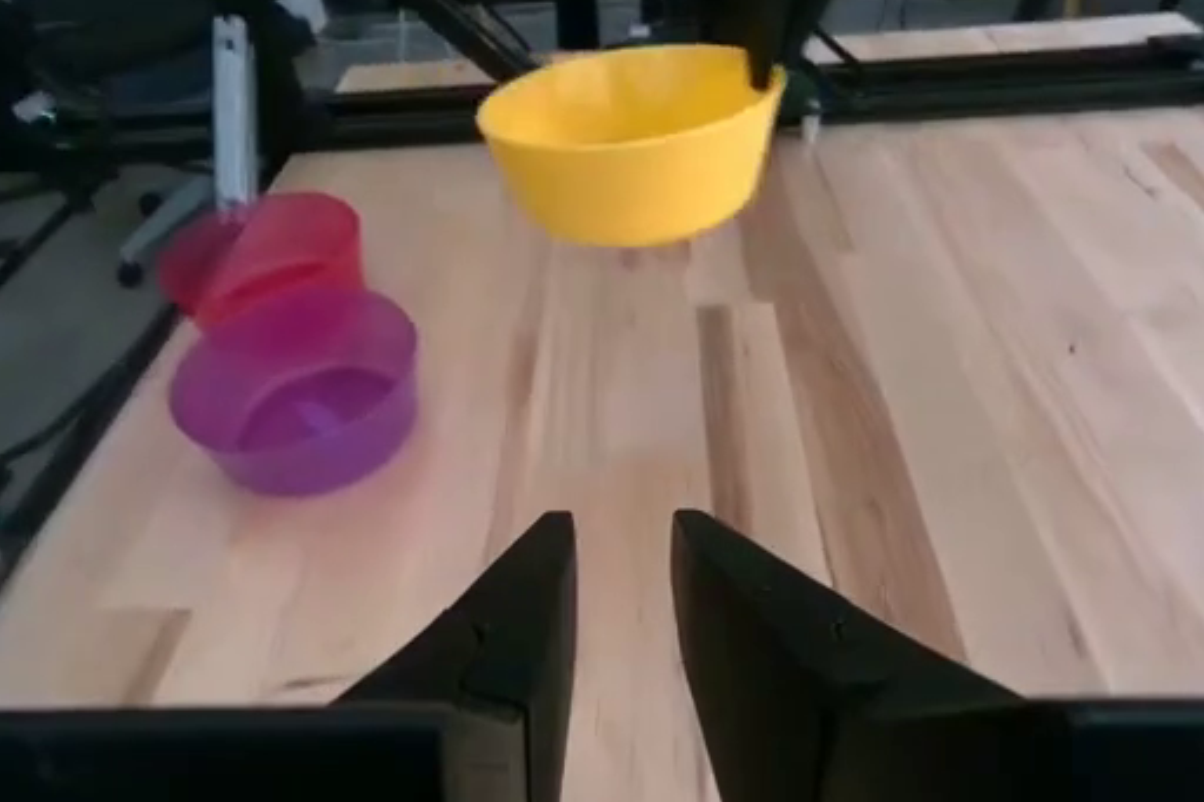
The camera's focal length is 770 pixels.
To grasp the purple bowl at <292, 391>, the gripper must open about 4.7 in.
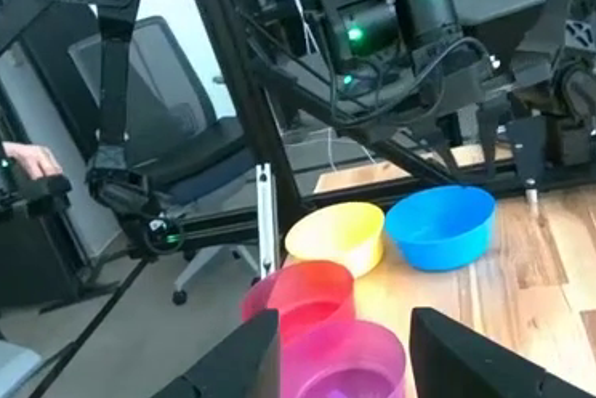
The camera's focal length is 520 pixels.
To grasp the blue bowl at <441, 220>, the gripper must open about 4.5 in.
